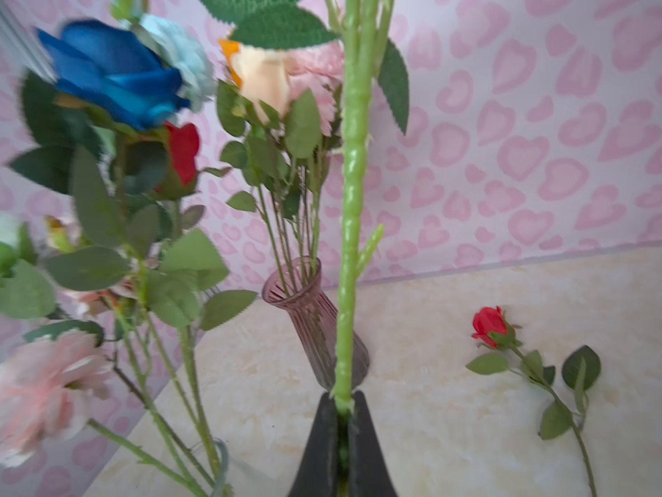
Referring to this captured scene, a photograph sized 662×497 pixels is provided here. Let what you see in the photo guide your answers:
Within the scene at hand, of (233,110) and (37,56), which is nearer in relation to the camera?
(233,110)

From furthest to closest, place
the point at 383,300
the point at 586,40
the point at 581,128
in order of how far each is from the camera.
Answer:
the point at 383,300
the point at 581,128
the point at 586,40

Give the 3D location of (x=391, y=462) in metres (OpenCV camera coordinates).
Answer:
(0.081, 0.265, 0.363)

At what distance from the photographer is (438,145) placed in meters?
0.495

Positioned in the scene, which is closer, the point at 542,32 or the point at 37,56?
the point at 542,32

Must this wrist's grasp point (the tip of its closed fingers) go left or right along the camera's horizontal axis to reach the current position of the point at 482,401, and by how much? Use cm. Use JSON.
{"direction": "right", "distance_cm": 20.6}

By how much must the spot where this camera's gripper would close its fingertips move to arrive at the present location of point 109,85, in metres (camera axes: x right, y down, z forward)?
(-0.119, -0.131, 0.057)

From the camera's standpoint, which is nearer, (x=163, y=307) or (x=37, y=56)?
(x=163, y=307)

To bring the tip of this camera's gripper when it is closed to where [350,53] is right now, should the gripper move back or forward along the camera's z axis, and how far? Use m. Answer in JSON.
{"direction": "back", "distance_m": 0.032}

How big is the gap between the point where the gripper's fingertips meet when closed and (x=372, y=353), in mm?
444

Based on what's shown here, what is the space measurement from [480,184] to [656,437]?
0.378m

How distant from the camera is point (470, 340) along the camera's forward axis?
0.448 metres

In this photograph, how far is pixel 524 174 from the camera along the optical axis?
1.551 ft

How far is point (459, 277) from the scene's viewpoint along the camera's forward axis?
1.864 feet

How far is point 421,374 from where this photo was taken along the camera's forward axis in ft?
1.445

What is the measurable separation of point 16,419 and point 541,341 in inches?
21.72

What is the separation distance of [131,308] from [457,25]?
20.69 inches

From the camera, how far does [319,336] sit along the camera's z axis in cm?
42.4

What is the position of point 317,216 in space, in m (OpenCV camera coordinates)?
(-0.017, -0.041, 0.381)

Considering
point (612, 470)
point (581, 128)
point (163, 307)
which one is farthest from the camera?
point (581, 128)

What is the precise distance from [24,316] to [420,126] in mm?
552

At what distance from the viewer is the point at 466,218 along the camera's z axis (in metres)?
0.547

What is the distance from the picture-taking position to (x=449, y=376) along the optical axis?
1.373 ft

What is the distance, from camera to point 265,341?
67.8cm

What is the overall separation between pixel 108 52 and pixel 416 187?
19.30 inches

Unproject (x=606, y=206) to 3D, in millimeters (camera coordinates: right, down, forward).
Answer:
(469, -68, 456)

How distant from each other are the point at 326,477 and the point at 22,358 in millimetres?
238
